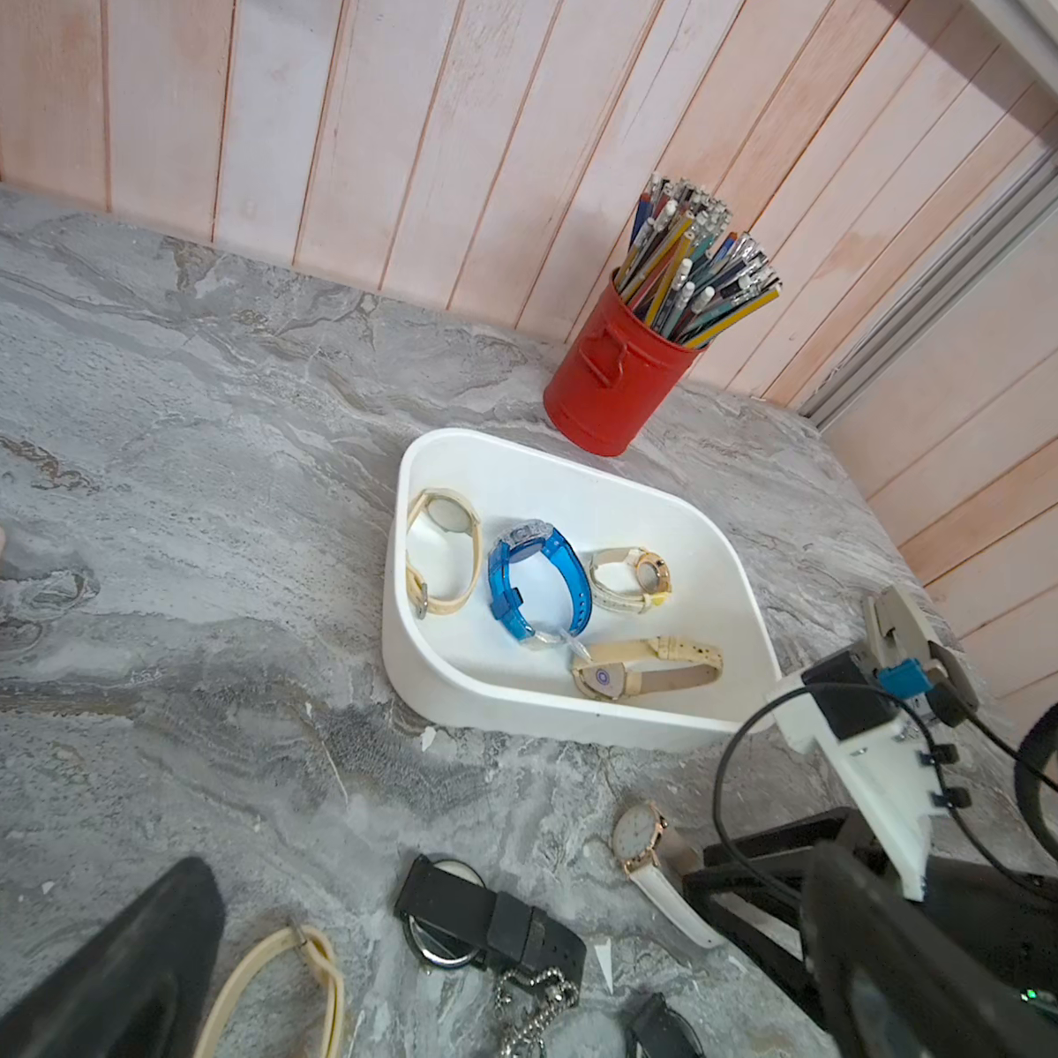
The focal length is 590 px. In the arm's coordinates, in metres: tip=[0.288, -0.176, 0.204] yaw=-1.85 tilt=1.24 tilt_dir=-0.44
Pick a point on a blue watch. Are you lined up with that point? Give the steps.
Blue watch: at (535, 537)
Where the gripper would land if lowered straight down: (296, 1014)
Error right in the picture ≈ 0.086 m
Error up in the picture ≈ 0.223 m
Picture right, in the arm's axes = (cos(yaw), sin(yaw)) = (cos(-1.85), sin(-1.85)) = (-0.276, -0.961)
Picture up, in the arm's axes = (-sin(yaw), cos(yaw)) = (0.961, -0.276)
Move = error right × picture right + error up × picture up = 0.086 × (-0.276, -0.961) + 0.223 × (0.961, -0.276) = (0.191, -0.144) m
New position = tip + move = (0.288, -0.176) + (0.191, -0.144) = (0.479, -0.320) m
Length of the move = √(0.191² + (-0.144)²) = 0.239 m
Lined up (within 0.02 m)? 0.239 ≥ 0.02, so no
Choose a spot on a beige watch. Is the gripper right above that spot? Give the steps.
Beige watch: at (646, 563)
Where the gripper would land if lowered straight down: (296, 1014)
Error right in the picture ≈ 0.181 m
Error up in the picture ≈ 0.246 m
Picture right, in the arm's axes = (cos(yaw), sin(yaw)) = (cos(-1.85), sin(-1.85)) = (-0.276, -0.961)
Picture up, in the arm's axes = (-sin(yaw), cos(yaw)) = (0.961, -0.276)
Move = error right × picture right + error up × picture up = 0.181 × (-0.276, -0.961) + 0.246 × (0.961, -0.276) = (0.186, -0.242) m
New position = tip + move = (0.288, -0.176) + (0.186, -0.242) = (0.474, -0.418) m
Length of the move = √(0.186² + (-0.242)²) = 0.305 m
Lined up (within 0.02 m)? 0.305 ≥ 0.02, so no
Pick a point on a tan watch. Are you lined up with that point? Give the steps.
Tan watch: at (605, 673)
Where the gripper would land if lowered straight down: (296, 1014)
Error right in the picture ≈ 0.143 m
Error up in the picture ≈ 0.159 m
Picture right, in the arm's axes = (cos(yaw), sin(yaw)) = (cos(-1.85), sin(-1.85)) = (-0.276, -0.961)
Picture up, in the arm's axes = (-sin(yaw), cos(yaw)) = (0.961, -0.276)
Move = error right × picture right + error up × picture up = 0.143 × (-0.276, -0.961) + 0.159 × (0.961, -0.276) = (0.113, -0.181) m
New position = tip + move = (0.288, -0.176) + (0.113, -0.181) = (0.401, -0.357) m
Length of the move = √(0.113² + (-0.181)²) = 0.213 m
Lined up (within 0.02 m)? 0.213 ≥ 0.02, so no
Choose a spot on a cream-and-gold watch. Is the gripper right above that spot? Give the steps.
Cream-and-gold watch: at (652, 850)
Where the gripper would land if lowered straight down: (296, 1014)
Error right in the picture ≈ 0.157 m
Error up in the picture ≈ 0.066 m
Picture right, in the arm's axes = (cos(yaw), sin(yaw)) = (cos(-1.85), sin(-1.85)) = (-0.276, -0.961)
Picture up, in the arm's axes = (-sin(yaw), cos(yaw)) = (0.961, -0.276)
Move = error right × picture right + error up × picture up = 0.157 × (-0.276, -0.961) + 0.066 × (0.961, -0.276) = (0.020, -0.169) m
New position = tip + move = (0.288, -0.176) + (0.020, -0.169) = (0.308, -0.345) m
Length of the move = √(0.020² + (-0.169)²) = 0.170 m
Lined up (within 0.02 m)? 0.170 ≥ 0.02, so no
